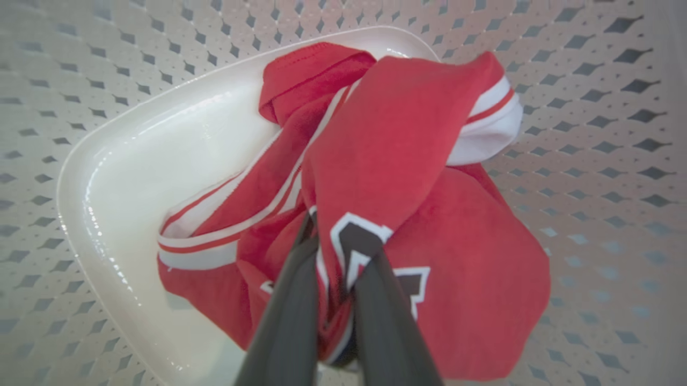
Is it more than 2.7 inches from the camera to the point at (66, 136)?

yes

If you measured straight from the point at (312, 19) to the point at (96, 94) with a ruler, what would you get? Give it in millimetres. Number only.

107

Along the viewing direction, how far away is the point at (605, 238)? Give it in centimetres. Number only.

12.2

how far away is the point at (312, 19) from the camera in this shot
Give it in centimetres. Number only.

13.4

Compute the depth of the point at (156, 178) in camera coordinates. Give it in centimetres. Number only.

15.8

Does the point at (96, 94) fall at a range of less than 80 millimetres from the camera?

no

